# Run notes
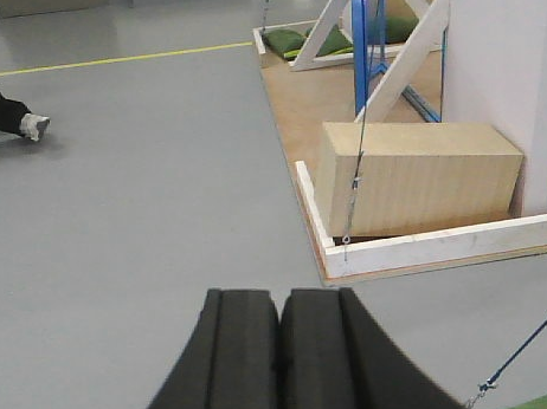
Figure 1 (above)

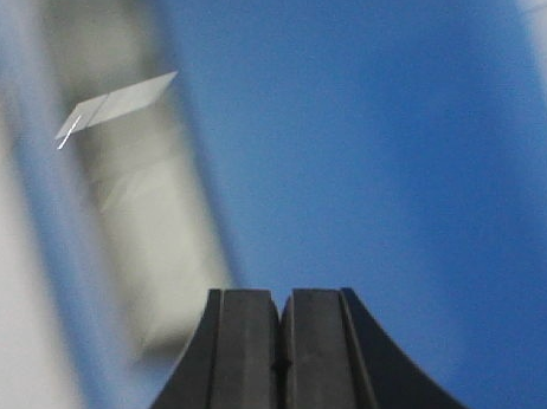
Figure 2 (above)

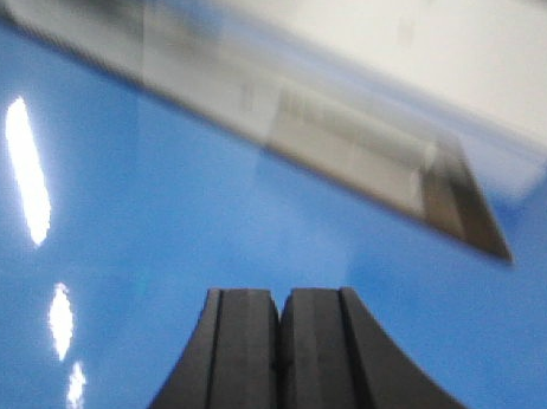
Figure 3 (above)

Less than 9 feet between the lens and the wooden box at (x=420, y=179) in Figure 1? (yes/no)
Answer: Yes
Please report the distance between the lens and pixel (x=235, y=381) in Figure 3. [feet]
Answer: 0.3
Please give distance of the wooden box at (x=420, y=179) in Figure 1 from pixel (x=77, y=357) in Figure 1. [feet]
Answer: 3.1
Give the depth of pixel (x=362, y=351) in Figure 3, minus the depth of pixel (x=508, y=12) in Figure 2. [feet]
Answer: -0.4
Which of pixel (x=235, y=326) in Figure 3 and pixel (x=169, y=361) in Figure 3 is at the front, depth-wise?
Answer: pixel (x=235, y=326) in Figure 3
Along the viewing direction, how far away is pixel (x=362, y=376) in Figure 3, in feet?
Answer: 0.3
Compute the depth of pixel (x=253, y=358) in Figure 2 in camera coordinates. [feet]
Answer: 0.3
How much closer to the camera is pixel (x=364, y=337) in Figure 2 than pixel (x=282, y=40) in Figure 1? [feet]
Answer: 10.3
